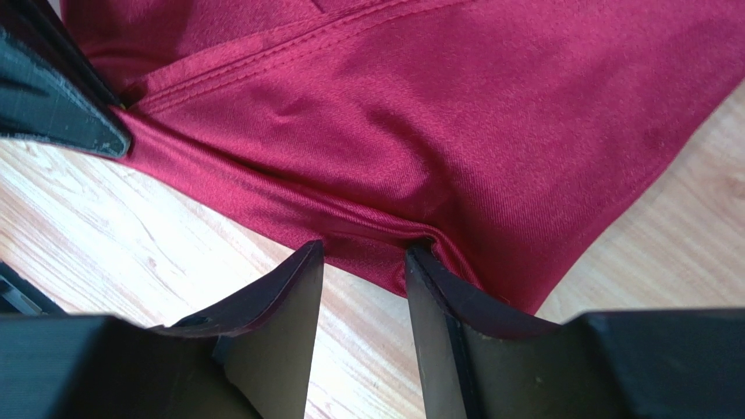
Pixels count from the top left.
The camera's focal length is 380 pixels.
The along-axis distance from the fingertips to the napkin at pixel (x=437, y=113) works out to 30 mm.
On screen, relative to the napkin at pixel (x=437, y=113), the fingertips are lower.
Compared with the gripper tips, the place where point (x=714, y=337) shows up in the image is lower.
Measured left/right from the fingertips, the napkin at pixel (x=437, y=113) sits 26 mm right.
